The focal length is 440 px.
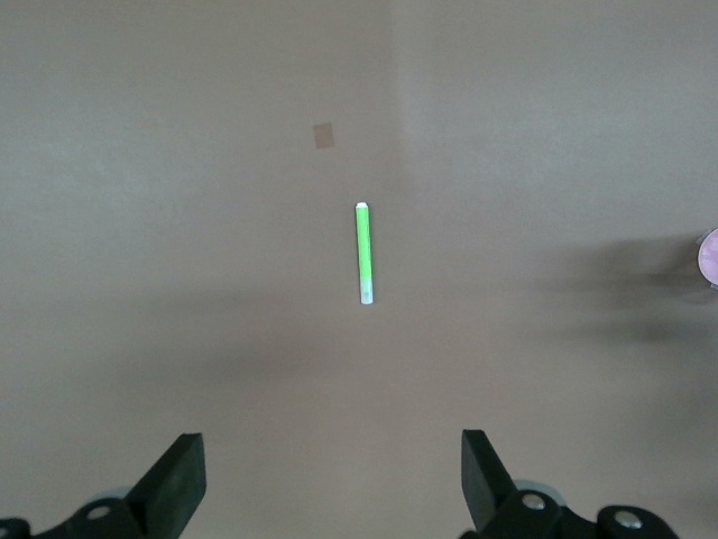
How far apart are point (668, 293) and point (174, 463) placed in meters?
0.642

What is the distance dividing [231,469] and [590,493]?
0.518 metres

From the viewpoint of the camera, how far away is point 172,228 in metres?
0.576

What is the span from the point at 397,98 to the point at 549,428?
0.491m

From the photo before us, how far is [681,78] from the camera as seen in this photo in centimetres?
53.3

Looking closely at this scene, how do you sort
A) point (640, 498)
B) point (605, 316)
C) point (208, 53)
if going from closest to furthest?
point (208, 53)
point (605, 316)
point (640, 498)

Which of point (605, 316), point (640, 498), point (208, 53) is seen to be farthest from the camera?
point (640, 498)

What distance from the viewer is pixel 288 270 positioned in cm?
58.1

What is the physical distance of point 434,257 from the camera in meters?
0.574

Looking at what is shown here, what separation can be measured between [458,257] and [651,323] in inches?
10.90

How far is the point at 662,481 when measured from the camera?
613mm

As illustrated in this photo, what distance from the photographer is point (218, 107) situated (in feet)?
1.809

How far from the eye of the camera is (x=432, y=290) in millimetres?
581

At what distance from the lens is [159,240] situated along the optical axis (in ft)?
1.901

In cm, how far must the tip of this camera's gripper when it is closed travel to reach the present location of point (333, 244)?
42.3

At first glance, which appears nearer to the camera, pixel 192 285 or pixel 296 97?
pixel 296 97

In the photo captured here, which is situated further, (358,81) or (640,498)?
(640,498)

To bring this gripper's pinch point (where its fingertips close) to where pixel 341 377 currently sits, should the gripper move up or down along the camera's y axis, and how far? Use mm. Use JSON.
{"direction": "down", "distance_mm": 81}

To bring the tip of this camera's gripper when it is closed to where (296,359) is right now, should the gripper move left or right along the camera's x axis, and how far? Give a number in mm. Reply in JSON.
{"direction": "left", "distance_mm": 80}

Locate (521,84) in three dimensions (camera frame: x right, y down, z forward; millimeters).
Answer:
(198, -236, 538)

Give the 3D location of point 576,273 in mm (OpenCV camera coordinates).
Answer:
(282, -1, 572)

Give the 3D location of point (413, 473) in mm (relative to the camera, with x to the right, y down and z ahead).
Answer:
(73, 285, 620)

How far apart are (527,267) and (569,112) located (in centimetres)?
20.1

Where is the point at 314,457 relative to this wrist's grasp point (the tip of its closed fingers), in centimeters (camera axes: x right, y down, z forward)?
(-5.8, 20.0, 45.6)

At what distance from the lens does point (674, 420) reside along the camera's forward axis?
599 mm

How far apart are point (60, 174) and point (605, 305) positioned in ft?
2.443

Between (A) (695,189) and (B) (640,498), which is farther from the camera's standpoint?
(B) (640,498)
